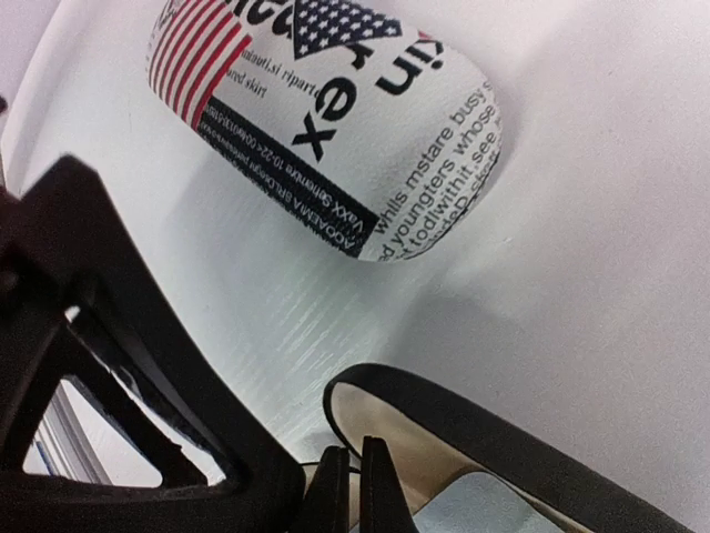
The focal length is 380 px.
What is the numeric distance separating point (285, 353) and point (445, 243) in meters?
0.07

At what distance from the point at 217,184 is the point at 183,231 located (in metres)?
0.03

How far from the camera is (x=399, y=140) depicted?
0.264 ft

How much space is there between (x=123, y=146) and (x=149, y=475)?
0.643 ft

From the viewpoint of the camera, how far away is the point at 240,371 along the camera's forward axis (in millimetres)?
148

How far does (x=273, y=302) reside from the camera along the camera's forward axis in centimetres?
14.0

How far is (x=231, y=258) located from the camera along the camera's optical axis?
5.86 inches

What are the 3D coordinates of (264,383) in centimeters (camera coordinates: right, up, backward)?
(-3.2, -4.6, -14.3)

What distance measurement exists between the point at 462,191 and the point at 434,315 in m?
0.05

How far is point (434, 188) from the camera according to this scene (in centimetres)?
8.1

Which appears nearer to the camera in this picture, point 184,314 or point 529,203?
point 529,203

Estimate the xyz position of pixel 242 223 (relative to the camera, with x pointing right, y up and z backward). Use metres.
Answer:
(-0.041, 0.017, -0.146)

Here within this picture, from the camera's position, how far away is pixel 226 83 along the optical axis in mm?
101

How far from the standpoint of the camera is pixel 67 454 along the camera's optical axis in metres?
0.23

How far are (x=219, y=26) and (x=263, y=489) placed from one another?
0.13 m

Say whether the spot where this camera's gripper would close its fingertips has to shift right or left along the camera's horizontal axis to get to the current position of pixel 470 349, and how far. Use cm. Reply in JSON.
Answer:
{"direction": "right", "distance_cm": 3.8}

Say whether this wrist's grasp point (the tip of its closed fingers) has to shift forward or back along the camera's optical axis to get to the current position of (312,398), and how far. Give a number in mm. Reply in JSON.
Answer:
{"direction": "forward", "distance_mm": 40}

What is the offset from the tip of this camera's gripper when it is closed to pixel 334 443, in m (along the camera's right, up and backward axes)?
(-0.004, -0.012, -0.037)

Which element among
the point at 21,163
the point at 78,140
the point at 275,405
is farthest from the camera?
the point at 21,163

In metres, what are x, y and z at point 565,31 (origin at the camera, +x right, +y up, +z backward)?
(0.070, 0.076, -0.093)

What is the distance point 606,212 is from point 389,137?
6.7 centimetres

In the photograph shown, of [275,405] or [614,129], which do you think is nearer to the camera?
[614,129]

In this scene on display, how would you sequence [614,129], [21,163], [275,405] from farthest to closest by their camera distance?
[21,163]
[275,405]
[614,129]

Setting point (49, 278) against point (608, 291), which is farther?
point (608, 291)

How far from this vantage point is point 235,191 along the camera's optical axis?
0.15m

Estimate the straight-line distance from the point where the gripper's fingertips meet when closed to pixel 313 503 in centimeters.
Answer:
3.0

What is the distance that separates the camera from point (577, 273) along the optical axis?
9.6 cm
